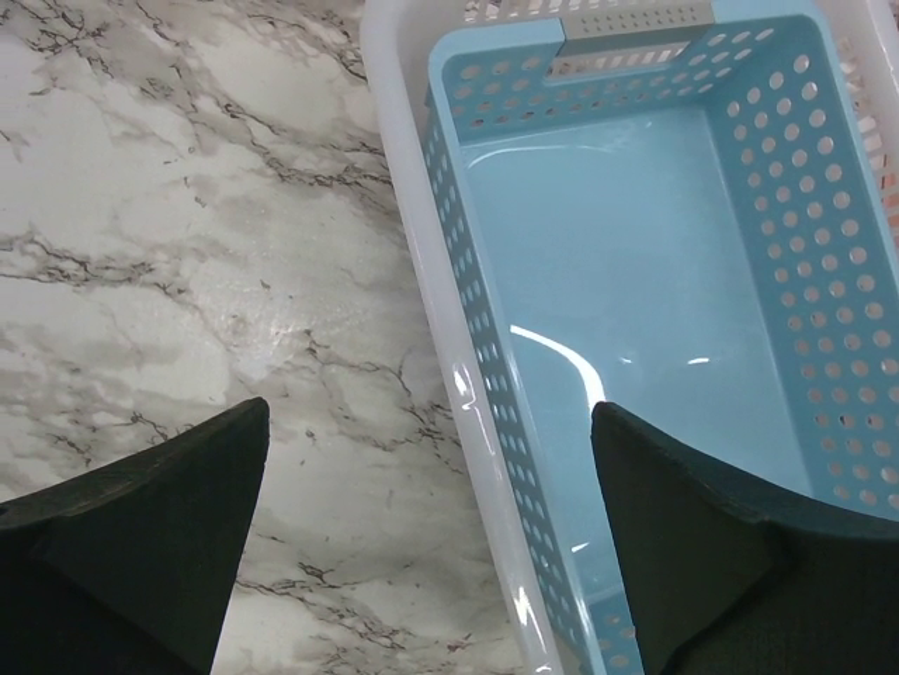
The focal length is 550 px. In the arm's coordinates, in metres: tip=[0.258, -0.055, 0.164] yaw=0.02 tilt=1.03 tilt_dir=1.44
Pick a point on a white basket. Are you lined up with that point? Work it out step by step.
White basket: pixel (401, 28)
Where the gripper would land if lowered vertically: (371, 418)
Error right in the picture ≈ -0.003 m
Error up in the picture ≈ 0.151 m
Picture right, in the arm's axes = (cos(yaw), sin(yaw)) = (cos(0.02), sin(0.02)) = (1.000, 0.020)
Picture up, in the arm's axes = (-sin(yaw), cos(yaw)) = (-0.020, 1.000)
Move = error right * picture right + error up * picture up = -0.003 * (1.000, 0.020) + 0.151 * (-0.020, 1.000) = (-0.006, 0.151) m
Goal = tip + move = (0.258, -0.055) + (-0.006, 0.151) = (0.252, 0.096) m
Distance to move = sqrt((-0.006)^2 + 0.151^2) = 0.151 m
Lined up (within 0.02 m)? 0.151 >= 0.02, so no
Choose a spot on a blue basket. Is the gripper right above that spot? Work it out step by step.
Blue basket: pixel (669, 245)
Where the gripper would land if lowered vertically: (371, 418)
Error right in the picture ≈ 0.179 m
Error up in the picture ≈ 0.105 m
Picture right, in the arm's axes = (cos(yaw), sin(yaw)) = (cos(0.02), sin(0.02)) = (1.000, 0.020)
Picture up, in the arm's axes = (-sin(yaw), cos(yaw)) = (-0.020, 1.000)
Move = error right * picture right + error up * picture up = 0.179 * (1.000, 0.020) + 0.105 * (-0.020, 1.000) = (0.177, 0.109) m
Goal = tip + move = (0.258, -0.055) + (0.177, 0.109) = (0.435, 0.054) m
Distance to move = sqrt(0.177^2 + 0.109^2) = 0.208 m
Lined up (within 0.02 m)? 0.208 >= 0.02, so no
